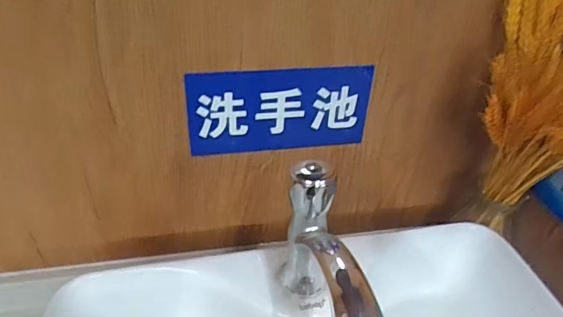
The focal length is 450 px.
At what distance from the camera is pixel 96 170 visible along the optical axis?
0.484 m

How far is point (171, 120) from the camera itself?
0.465m

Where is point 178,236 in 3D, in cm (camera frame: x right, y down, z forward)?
(-12.7, 9.7, 55.9)

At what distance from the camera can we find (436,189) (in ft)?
1.996

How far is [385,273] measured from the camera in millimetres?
539

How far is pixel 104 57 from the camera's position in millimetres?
414

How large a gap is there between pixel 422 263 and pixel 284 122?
0.230 metres

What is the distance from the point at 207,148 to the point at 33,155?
0.174m

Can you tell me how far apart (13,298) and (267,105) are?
1.206 ft

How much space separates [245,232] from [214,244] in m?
0.042

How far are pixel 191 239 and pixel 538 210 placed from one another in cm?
42.9

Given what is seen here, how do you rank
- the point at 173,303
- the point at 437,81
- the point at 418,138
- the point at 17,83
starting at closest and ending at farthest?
the point at 17,83 < the point at 173,303 < the point at 437,81 < the point at 418,138

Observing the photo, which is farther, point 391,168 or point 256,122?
point 391,168

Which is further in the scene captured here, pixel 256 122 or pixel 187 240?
pixel 187 240

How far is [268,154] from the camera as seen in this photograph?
518 millimetres

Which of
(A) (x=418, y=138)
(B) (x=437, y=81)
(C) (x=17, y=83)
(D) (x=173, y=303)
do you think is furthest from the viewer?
(A) (x=418, y=138)

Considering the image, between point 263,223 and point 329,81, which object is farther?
point 263,223

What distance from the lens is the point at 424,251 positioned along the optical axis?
52.9 centimetres

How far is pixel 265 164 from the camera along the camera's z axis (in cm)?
52.5

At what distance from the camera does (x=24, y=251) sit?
0.523 m

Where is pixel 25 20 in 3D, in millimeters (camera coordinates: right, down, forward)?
(-216, -116, 380)

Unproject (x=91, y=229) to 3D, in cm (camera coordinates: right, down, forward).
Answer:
(-22.2, 8.3, 52.5)

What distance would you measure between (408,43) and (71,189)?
0.389 metres
